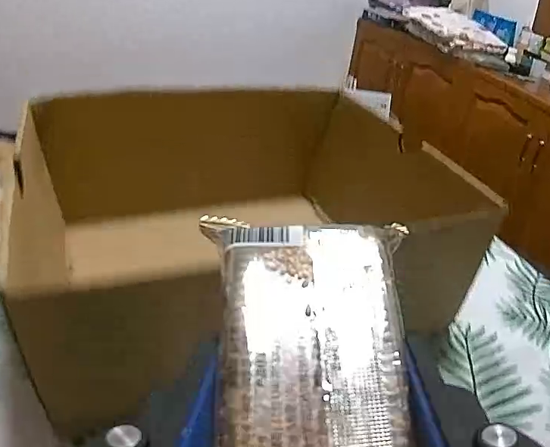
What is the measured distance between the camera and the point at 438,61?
5.758 ft

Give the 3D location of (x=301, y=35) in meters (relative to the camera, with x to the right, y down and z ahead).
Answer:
(0.115, -0.914, 2.141)

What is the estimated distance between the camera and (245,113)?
434 mm

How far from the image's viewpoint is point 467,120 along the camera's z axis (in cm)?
166.3

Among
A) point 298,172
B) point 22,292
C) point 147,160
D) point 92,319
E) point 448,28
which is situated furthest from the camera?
point 448,28

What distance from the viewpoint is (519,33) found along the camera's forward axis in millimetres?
1731

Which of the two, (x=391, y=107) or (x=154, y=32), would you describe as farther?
(x=391, y=107)

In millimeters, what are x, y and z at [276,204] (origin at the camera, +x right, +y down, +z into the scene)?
(2, -20, 495)

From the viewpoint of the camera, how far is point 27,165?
290mm

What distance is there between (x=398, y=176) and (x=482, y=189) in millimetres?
91

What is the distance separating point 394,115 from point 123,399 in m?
2.04

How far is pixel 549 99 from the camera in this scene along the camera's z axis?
54.24 inches

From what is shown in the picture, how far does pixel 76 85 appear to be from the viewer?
1822 millimetres

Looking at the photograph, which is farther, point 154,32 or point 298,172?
point 154,32

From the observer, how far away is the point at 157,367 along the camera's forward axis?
0.23 meters

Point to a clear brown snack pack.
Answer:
[313,354]

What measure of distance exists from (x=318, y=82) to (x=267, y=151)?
1998 mm

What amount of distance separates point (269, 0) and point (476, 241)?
77.72 inches
